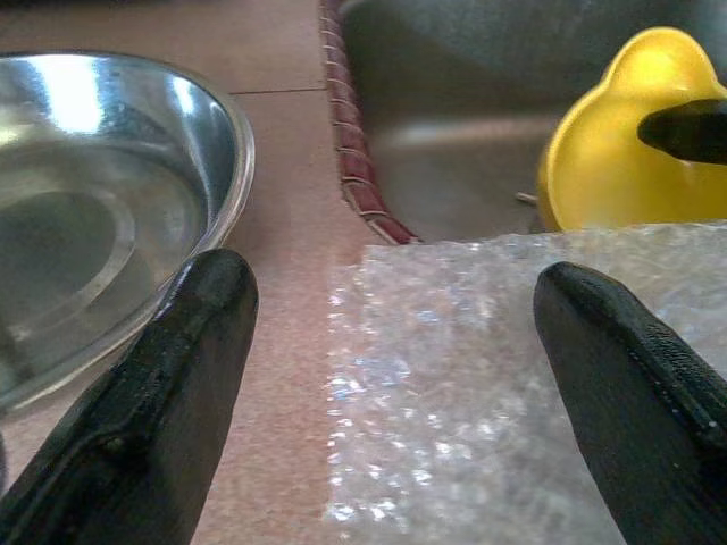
| point column 61, row 105 distance from lens | 0.180 m |
| sensor-to-point column 489, row 159 distance | 0.441 m |
| point column 610, row 422 depth value | 0.075 m |
| point column 596, row 277 depth from viewpoint | 0.089 m |
| true distance point column 374, row 250 to point column 610, row 422 | 0.068 m |
| camera range to point column 241, row 267 | 0.094 m |
| closer: point column 612, row 422 or point column 374, row 250 | point column 612, row 422 |
| distance from point column 596, row 277 to point column 61, row 105 | 0.201 m |
